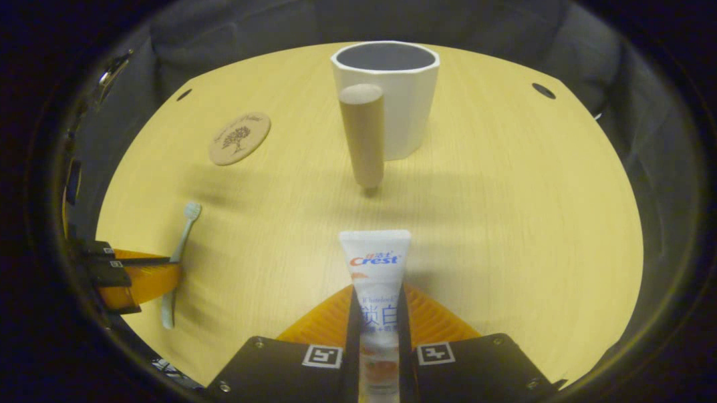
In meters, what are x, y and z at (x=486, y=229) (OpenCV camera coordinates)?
(0.104, 0.026, 0.151)

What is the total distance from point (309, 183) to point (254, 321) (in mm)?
148

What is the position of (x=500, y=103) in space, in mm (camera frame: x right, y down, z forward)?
(188, -152, 213)

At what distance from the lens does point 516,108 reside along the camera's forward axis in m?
0.208

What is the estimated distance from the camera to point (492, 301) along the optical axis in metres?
0.125

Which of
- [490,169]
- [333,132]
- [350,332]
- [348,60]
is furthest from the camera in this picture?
[333,132]

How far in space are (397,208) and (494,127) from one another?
16.1 centimetres

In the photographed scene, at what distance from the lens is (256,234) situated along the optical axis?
0.173m

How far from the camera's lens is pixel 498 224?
0.151 m

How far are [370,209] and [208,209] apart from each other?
0.571ft

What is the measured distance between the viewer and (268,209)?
182mm

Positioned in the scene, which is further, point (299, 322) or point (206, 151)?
point (206, 151)

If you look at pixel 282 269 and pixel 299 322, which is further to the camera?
pixel 282 269

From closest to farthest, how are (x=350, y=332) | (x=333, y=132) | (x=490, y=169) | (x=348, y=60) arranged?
(x=350, y=332)
(x=348, y=60)
(x=490, y=169)
(x=333, y=132)

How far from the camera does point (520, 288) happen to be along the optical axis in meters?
0.124

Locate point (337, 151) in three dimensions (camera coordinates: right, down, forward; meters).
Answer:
(-0.021, -0.055, 0.201)

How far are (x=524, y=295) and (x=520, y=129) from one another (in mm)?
211

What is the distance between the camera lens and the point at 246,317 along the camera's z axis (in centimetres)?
14.0

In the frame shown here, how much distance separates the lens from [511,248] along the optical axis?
14.0 centimetres

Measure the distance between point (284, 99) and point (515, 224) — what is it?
0.318 meters

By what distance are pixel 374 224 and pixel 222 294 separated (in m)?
0.160

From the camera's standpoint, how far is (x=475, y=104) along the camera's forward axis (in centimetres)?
21.3
